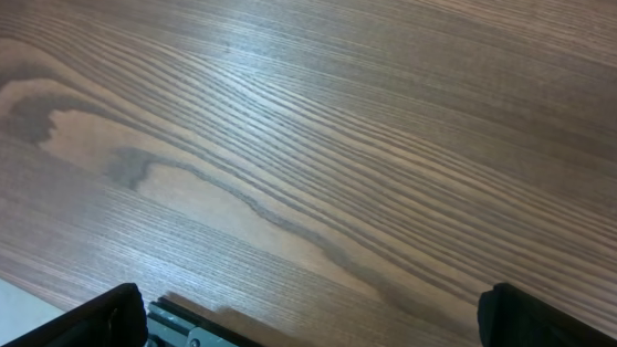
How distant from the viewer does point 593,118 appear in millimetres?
301

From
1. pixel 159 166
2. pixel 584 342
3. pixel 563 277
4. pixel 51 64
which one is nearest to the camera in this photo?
pixel 584 342

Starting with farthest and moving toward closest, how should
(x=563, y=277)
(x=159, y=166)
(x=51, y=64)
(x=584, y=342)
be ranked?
(x=51, y=64) → (x=159, y=166) → (x=563, y=277) → (x=584, y=342)

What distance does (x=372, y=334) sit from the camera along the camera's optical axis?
321mm

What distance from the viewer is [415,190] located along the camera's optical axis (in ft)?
1.060

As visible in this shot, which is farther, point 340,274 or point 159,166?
point 159,166

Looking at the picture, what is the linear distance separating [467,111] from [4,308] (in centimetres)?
51.2

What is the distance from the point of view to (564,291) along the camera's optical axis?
29.6cm

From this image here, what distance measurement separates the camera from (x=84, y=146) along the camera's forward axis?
382 mm

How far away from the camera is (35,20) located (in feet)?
1.318

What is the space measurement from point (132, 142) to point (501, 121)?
0.359 meters

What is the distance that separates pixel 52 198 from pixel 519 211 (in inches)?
18.21

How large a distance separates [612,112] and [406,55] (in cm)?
18.3

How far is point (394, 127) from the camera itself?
1.081 ft

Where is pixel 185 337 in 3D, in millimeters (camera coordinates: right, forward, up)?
(-113, 331, -151)

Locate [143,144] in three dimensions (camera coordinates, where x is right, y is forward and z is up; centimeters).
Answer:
(-16.9, 37.1, 3.0)

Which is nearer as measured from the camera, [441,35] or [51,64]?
[441,35]

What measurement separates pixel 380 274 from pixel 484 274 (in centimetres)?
9.0

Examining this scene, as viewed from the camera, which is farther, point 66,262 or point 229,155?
point 66,262

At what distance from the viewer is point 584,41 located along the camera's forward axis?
306 millimetres

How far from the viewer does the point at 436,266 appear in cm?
31.6

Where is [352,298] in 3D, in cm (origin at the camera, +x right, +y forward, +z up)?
(4.0, 32.6, -11.5)

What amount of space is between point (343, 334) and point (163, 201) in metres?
0.217
